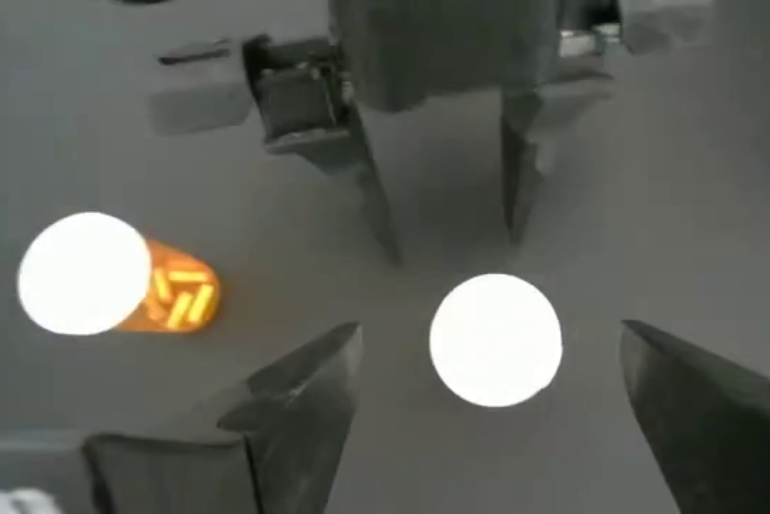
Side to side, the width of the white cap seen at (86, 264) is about 0.047m.
